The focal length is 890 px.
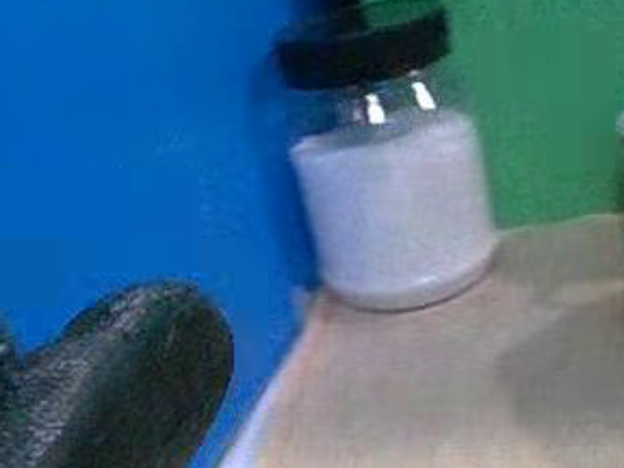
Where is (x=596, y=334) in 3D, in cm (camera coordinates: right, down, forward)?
(14.3, 5.1, 43.3)

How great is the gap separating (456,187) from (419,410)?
13.6cm

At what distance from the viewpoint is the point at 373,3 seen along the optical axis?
534mm

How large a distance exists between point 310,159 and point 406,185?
2.13 inches

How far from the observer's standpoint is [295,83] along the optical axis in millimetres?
478

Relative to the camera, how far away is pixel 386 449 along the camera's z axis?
1.296 ft

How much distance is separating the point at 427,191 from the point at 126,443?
417 millimetres

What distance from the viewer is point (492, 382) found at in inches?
16.53

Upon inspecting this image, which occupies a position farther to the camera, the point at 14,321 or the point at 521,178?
the point at 521,178

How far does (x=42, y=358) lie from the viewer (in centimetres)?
8.0

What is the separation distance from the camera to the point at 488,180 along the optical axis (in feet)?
1.855

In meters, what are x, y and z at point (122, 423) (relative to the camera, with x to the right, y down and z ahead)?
(-0.015, 0.016, 0.075)

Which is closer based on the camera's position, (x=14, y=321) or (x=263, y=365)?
(x=14, y=321)

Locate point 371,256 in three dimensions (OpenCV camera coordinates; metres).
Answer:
(0.034, 0.013, 0.497)

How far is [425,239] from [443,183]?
33mm

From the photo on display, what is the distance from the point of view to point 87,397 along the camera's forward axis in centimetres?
7.4

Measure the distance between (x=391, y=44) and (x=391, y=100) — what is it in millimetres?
30

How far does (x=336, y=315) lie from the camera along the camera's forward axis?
0.525 m

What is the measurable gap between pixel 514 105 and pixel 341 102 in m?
0.129

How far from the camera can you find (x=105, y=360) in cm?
7.9
